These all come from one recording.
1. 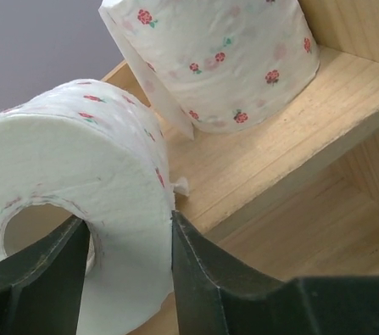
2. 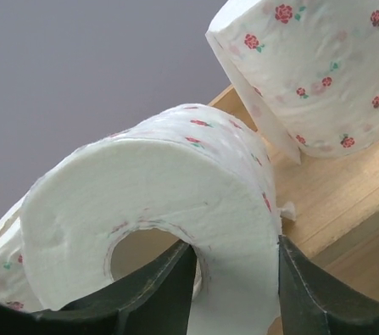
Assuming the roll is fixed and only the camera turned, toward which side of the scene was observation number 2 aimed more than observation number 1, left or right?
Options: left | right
left
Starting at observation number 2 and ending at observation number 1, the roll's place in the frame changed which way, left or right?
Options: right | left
left
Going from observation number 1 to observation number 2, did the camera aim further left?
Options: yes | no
yes
